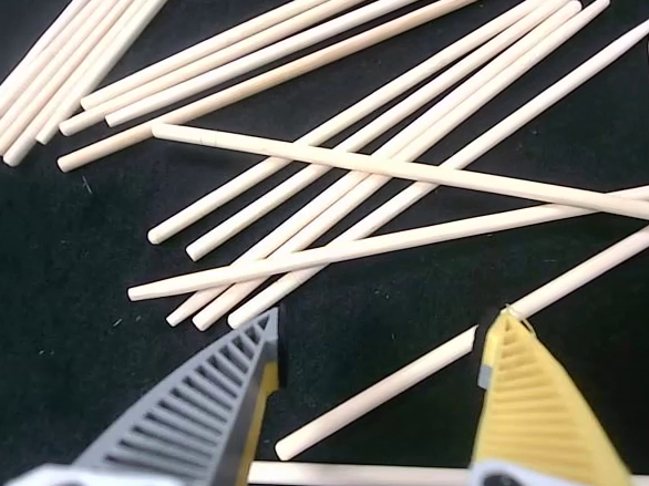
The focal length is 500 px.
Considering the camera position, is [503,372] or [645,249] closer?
[503,372]

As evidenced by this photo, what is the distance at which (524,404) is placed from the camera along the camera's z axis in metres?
0.100

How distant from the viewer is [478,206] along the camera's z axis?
0.176 metres

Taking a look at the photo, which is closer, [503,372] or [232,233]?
[503,372]

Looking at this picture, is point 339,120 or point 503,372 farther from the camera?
point 339,120

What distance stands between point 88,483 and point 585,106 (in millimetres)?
190

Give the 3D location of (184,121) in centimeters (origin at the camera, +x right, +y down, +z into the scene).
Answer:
(-5.3, -4.6, 19.2)

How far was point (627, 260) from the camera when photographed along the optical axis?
16.7cm

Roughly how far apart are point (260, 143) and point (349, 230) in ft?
0.148

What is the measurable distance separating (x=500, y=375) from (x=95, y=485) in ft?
0.271

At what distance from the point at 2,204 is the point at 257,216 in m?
0.096

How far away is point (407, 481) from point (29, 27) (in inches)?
8.96

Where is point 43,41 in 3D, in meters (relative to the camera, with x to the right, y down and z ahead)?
(-0.115, -0.082, 0.205)

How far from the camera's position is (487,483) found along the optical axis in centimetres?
7.6

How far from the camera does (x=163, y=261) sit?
0.577 ft

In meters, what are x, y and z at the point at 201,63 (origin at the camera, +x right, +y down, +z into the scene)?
(-0.048, -0.070, 0.198)

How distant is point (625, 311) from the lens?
0.535 feet

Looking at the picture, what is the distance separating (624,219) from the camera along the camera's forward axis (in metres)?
0.171

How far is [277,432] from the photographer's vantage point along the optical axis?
0.520 ft

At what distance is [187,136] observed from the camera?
183mm

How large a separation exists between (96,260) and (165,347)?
41 mm
